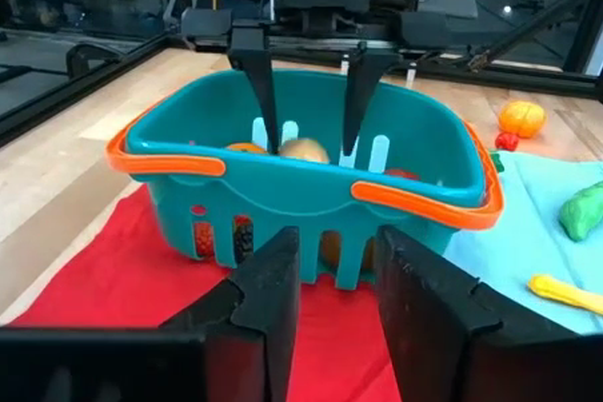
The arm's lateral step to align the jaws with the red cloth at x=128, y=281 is 12.3 cm left.
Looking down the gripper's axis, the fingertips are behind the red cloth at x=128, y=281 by 14.5 cm.
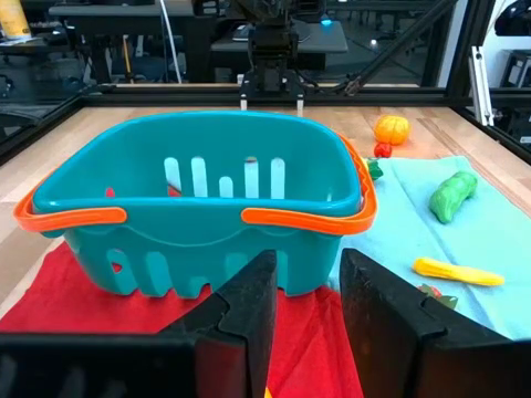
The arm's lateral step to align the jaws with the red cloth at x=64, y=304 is 17.0 cm left.
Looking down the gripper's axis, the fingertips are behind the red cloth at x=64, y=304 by 12.6 cm.
